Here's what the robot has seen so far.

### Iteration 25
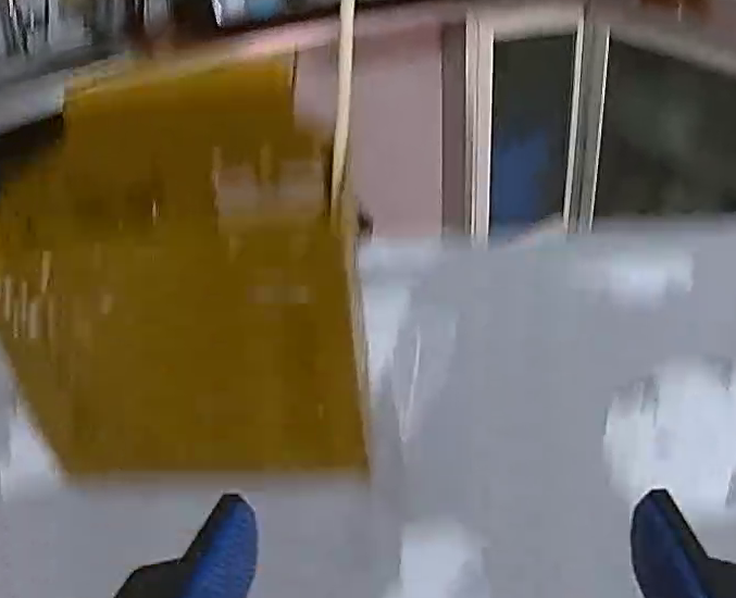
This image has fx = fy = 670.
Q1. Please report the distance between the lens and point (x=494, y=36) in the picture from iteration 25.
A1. about 126.0 cm


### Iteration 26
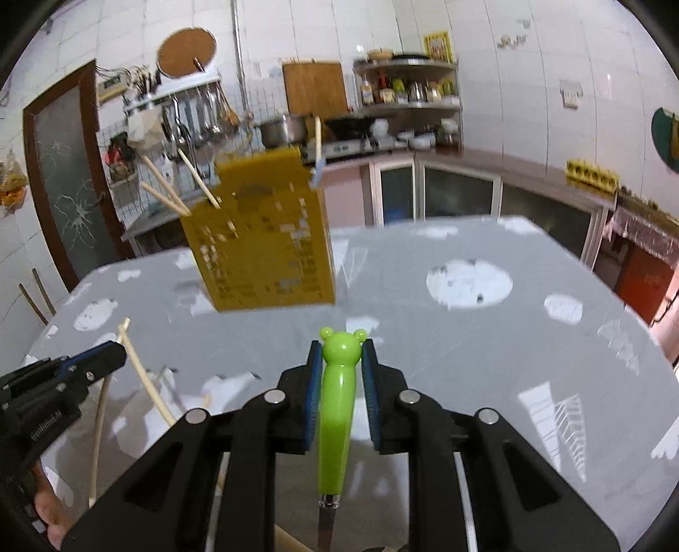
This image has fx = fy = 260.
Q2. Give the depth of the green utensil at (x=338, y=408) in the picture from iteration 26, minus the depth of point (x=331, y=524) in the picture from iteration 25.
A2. -16.5 cm

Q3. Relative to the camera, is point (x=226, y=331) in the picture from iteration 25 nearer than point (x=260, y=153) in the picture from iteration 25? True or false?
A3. true

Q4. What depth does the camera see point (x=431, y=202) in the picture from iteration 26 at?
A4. about 142.6 cm

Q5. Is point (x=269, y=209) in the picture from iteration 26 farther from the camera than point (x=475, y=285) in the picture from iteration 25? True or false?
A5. false

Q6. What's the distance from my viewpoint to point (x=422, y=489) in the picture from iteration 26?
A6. about 4.0 cm

